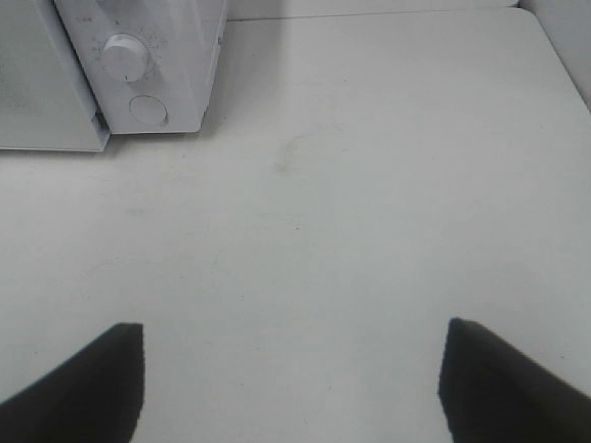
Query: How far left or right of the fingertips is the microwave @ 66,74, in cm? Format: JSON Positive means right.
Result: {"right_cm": -19.7}
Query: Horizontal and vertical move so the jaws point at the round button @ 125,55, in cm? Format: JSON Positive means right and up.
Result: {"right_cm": -13.3, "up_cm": 5.2}
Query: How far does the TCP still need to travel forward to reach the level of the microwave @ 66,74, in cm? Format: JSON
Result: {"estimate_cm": 38.7}
